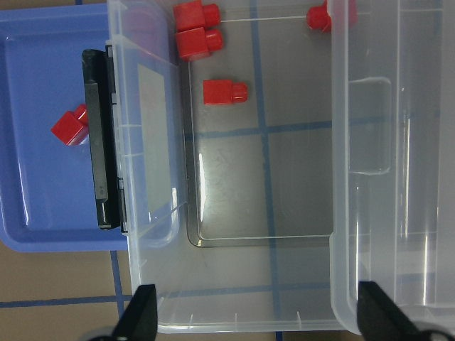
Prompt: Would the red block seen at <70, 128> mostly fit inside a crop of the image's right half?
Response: no

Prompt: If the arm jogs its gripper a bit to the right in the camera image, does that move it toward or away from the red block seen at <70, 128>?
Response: away from

